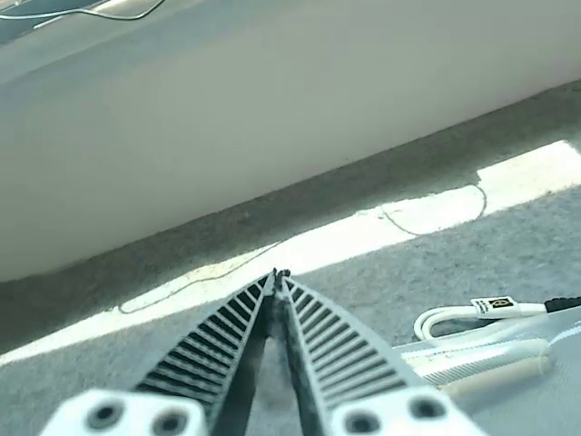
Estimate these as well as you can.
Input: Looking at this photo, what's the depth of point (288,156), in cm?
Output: 52.1 centimetres
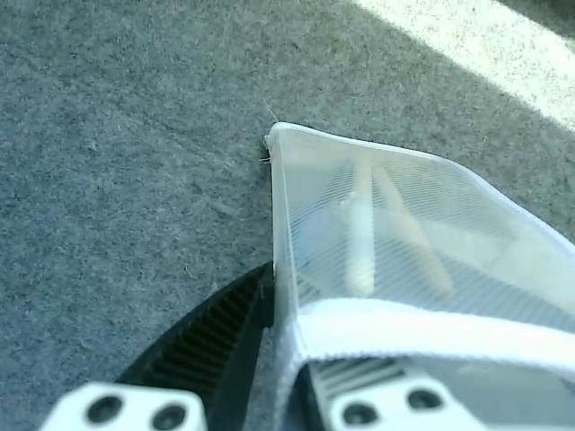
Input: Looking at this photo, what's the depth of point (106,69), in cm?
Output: 27.1 centimetres
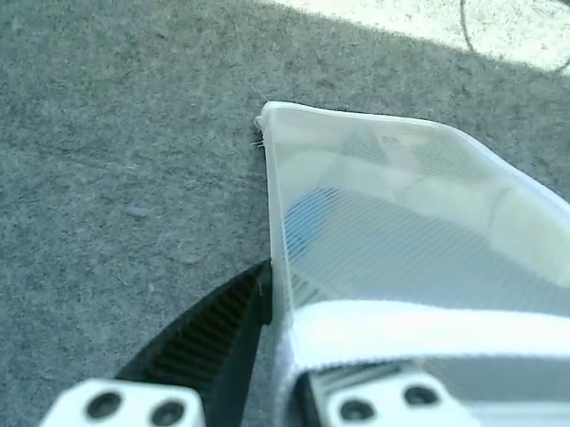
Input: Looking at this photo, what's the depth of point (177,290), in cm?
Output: 27.7 centimetres
